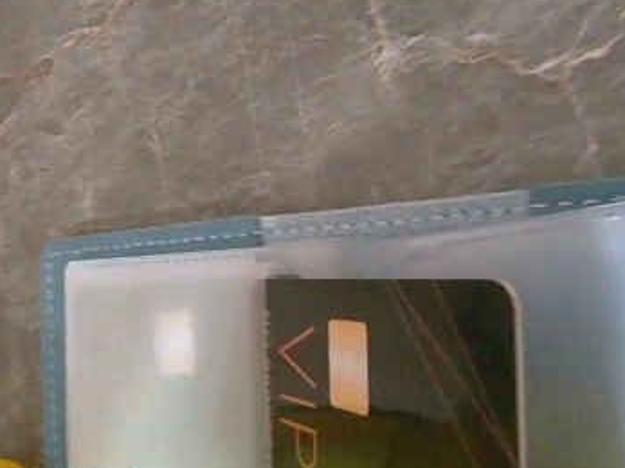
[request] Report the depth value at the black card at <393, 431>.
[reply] 0.073 metres.
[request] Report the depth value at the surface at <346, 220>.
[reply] 0.112 metres.
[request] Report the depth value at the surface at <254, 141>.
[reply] 0.123 metres.
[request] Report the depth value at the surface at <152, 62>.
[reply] 0.138 metres.
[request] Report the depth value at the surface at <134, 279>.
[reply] 0.134 metres.
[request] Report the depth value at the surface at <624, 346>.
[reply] 0.088 metres.
